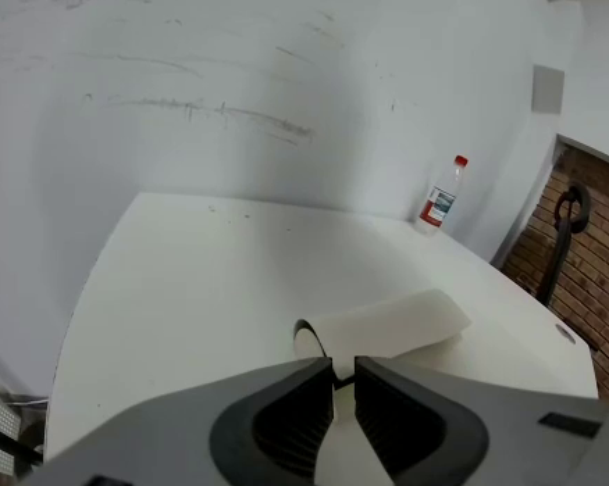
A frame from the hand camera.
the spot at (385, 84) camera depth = 34.9 centimetres.
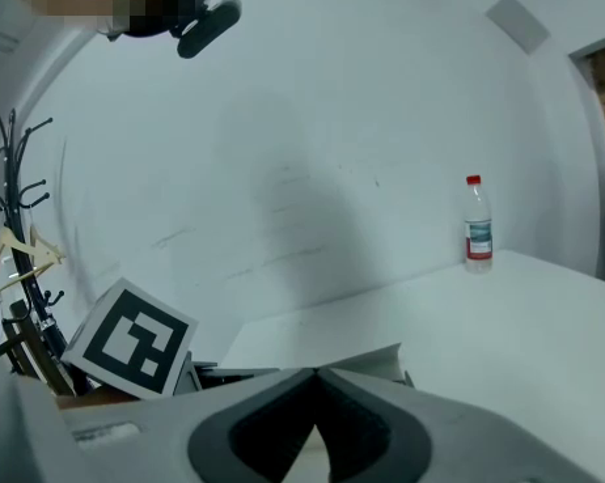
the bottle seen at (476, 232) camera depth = 35.4 centimetres.
